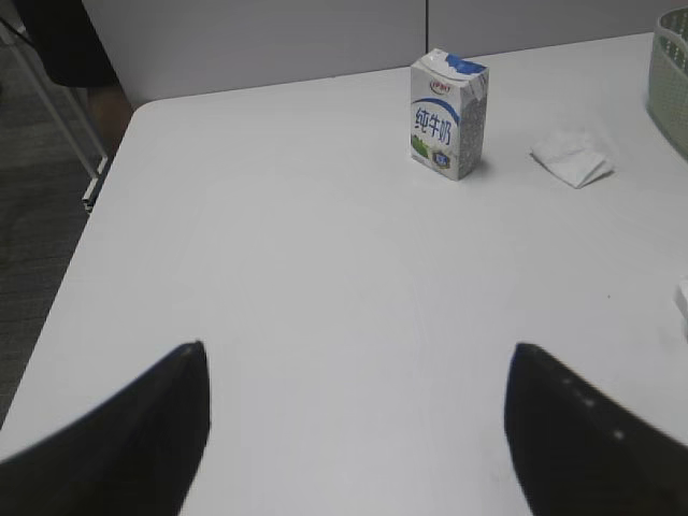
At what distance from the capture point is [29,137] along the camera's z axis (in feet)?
6.22

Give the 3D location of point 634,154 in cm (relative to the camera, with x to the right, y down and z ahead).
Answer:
(27.9, -8.3, 51.2)

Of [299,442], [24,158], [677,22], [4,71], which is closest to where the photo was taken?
[299,442]

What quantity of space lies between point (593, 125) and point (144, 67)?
0.51 metres

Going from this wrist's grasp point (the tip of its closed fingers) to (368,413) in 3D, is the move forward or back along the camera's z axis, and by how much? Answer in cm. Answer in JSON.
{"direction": "forward", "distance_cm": 23.7}

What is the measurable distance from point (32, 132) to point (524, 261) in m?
1.98

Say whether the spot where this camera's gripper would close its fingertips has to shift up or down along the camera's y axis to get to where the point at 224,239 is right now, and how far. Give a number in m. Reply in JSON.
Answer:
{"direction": "up", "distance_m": 0.033}

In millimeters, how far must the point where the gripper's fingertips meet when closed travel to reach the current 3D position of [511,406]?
35

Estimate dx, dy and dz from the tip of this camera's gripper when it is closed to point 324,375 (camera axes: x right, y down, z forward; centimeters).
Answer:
(-1.7, 6.5, 26.0)

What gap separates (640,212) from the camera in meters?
0.46

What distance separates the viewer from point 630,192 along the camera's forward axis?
1.563 ft

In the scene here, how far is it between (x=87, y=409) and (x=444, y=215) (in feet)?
1.07

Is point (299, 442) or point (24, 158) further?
point (24, 158)

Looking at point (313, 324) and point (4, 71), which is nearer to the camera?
point (313, 324)

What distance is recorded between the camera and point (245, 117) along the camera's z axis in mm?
626

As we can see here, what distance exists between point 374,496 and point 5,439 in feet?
0.86

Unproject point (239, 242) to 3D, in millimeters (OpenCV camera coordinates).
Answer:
(-96, 2, 484)

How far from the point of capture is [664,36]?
1.608 ft

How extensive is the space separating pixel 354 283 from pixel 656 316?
8.82 inches

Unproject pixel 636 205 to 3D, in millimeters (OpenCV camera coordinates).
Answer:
(255, -30, 465)

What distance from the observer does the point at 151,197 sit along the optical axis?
542mm

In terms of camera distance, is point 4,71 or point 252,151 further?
point 4,71

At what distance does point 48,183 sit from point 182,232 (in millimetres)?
1435

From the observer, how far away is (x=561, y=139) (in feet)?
1.74

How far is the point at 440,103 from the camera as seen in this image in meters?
0.47

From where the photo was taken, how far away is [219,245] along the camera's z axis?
483 mm

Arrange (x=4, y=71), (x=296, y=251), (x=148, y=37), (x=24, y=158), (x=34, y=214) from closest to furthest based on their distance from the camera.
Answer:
(x=296, y=251)
(x=148, y=37)
(x=34, y=214)
(x=24, y=158)
(x=4, y=71)
